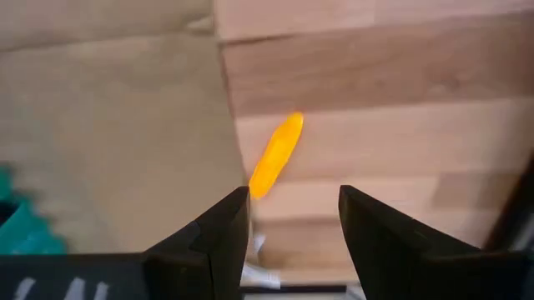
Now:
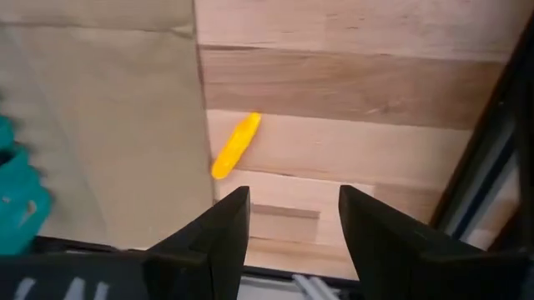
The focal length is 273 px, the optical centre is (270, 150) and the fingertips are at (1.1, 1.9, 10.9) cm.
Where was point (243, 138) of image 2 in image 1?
[284, 147]
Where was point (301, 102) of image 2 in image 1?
[350, 93]
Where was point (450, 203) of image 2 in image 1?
[525, 187]
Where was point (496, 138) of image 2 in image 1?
out of view
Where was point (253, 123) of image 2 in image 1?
[294, 127]
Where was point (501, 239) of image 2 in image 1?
out of view
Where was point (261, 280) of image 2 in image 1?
[315, 296]
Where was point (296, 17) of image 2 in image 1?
out of view
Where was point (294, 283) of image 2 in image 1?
[346, 295]
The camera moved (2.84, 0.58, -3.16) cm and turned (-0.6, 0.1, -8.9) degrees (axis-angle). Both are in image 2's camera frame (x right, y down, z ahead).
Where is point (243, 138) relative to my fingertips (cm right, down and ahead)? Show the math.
In image 1: (284, 147)
Lens distortion: small
Without the rotation = (284, 147) rotated by (0.6, -0.1, 8.9) degrees = (284, 146)
Shift in x = 284 - 243 = 41 px
Pixels from centre = 284 - 270 = 14 px
Depth = (focal length * move right - pixels from centre * move ahead) / shift = (273 * 2.84 - 14 * (-3.16)) / 41 = (775.32 - (-44.24)) / 41 = 819.56 / 41 = 20.0 cm
Right of the camera = (x - centre x) * depth / focal length = (243 - 270) * 20.0 / 273 = -2.0 cm
Down from the camera = (y - centre y) * depth / focal length = (138 - 150) * 20.0 / 273 = -0.9 cm
From the fingertips = (right, down, depth) - fingertips = (-2.0, -0.9, 20.0) - (1.1, 1.9, 10.9) = (-3.1, -2.8, 9.1) cm
Between the fingers? no
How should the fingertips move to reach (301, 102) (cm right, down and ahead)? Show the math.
In image 1: (350, 93)
Lens distortion: small
Without the rotation = (350, 93) rotated by (0.6, -0.1, 8.9) degrees = (358, 103)
Shift in x = 358 - 301 = 57 px
Pixels from centre = 358 - 270 = 88 px
Depth = (focal length * move right - pixels from centre * move ahead) / shift = (273 * 2.84 - 88 * (-3.16)) / 57 = (775.32 - (-278.08)) / 57 = 1053.4 / 57 = 18.5 cm
Right of the camera = (x - centre x) * depth / focal length = (301 - 270) * 18.5 / 273 = 2.1 cm
Down from the camera = (y - centre y) * depth / focal length = (102 - 150) * 18.5 / 273 = -3.3 cm
From the fingertips = (right, down, depth) - fingertips = (2.1, -3.3, 18.5) - (1.1, 1.9, 10.9) = (1.0, -5.2, 7.6) cm
Between the fingers? no
